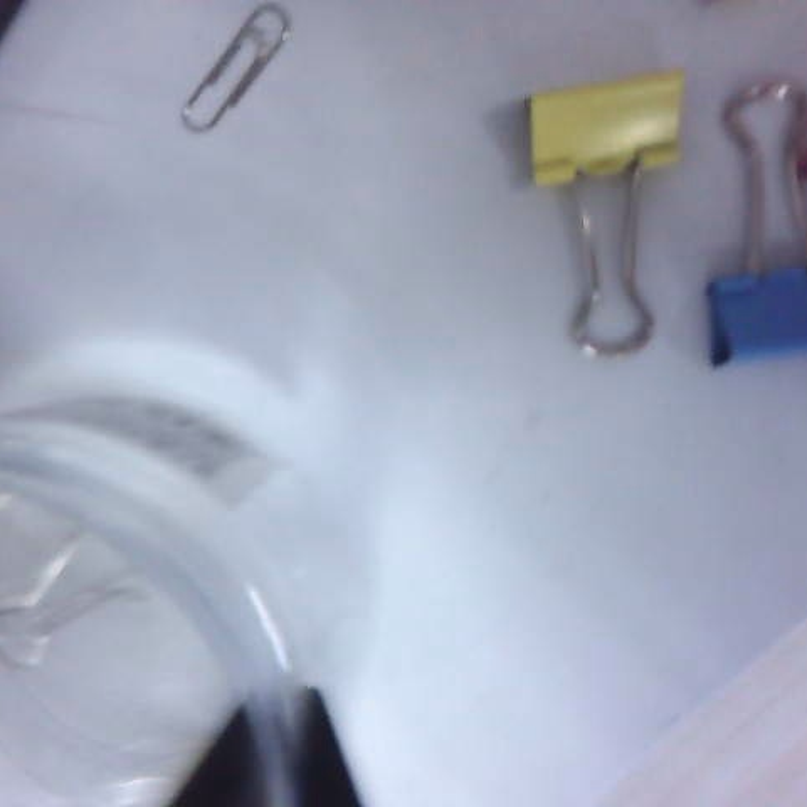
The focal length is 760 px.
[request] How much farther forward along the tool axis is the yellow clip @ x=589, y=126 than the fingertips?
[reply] Approximately 7.7 centimeters
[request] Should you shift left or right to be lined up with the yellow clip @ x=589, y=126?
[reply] Right
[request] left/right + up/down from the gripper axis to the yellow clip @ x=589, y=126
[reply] 4.8 centimeters right, 5.7 centimeters up
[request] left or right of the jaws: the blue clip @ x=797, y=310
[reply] Right
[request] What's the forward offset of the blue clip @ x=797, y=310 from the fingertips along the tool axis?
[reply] Approximately 6.2 centimeters
